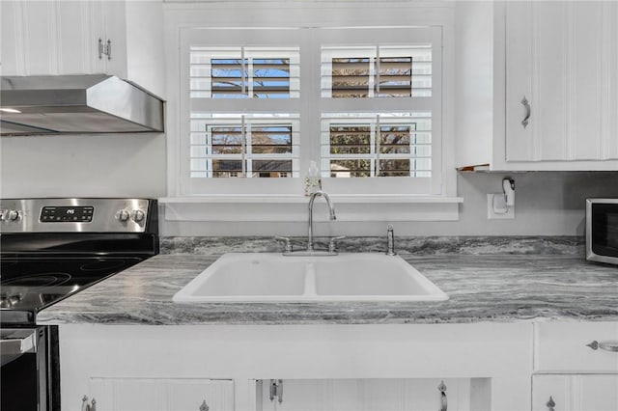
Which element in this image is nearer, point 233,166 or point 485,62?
point 485,62

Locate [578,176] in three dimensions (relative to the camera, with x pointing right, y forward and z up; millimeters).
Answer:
(1156, 1685, 126)

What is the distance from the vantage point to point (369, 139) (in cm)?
175

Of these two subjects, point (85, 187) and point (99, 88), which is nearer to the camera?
point (99, 88)

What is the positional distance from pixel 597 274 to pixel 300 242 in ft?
3.53

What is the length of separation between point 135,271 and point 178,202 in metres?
0.36

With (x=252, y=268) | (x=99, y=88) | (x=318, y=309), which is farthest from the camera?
(x=252, y=268)

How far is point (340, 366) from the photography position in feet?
3.34

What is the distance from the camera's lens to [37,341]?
3.20 ft

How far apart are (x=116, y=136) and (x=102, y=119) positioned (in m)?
0.28

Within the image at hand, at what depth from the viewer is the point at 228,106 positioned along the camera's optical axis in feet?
5.73

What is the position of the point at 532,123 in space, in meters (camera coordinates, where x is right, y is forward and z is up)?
(0.77, 1.35, 0.28)

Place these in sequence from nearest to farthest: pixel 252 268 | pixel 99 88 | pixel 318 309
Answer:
pixel 318 309 < pixel 99 88 < pixel 252 268

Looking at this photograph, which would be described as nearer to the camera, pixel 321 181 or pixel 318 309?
pixel 318 309

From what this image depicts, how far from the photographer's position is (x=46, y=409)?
1.00 m

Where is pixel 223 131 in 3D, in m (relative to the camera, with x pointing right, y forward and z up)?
(-0.38, 1.76, 0.33)

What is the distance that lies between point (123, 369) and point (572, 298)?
3.93ft

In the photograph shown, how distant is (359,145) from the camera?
5.76 feet

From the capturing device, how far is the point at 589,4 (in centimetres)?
132

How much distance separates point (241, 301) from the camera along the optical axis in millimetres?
1032

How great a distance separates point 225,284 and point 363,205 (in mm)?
655

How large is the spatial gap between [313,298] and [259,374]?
24 centimetres

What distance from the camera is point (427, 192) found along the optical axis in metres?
1.76
